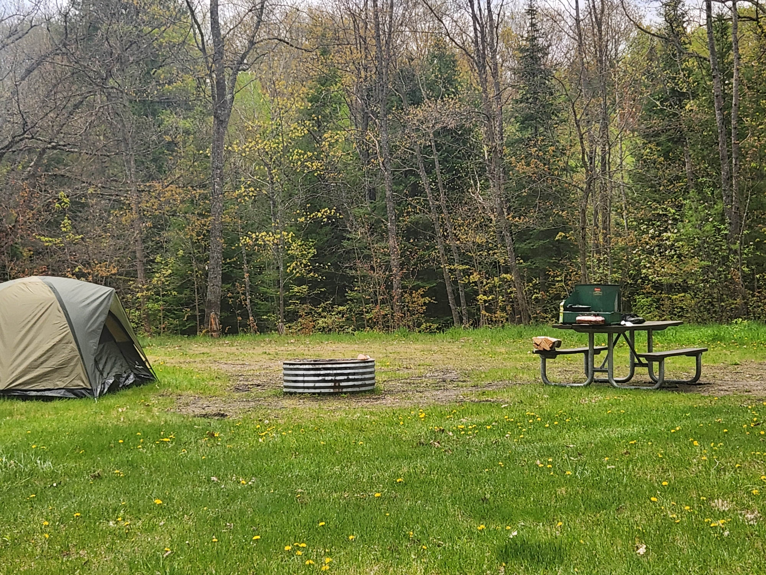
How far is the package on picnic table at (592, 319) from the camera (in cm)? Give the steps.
Edge pixels: (575, 320), (605, 320)
Physical size ≈ 35.8 cm
Size in the image = 605 − 575 = 30 px
Focal length ≈ 670 px
Distance = focal length × physical size ÷ size in the image = 670 × 35.8 ÷ 30 = 799.5 cm
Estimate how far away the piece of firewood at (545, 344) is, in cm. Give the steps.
Edge pixels: (532, 343), (561, 344)
Physical size ≈ 37.7 cm
Size in the image = √((561 − 532)² + (344 − 343)²) = 29 px
Distance = focal length × physical size ÷ size in the image = 670 × 37.7 ÷ 29 = 871.0 cm
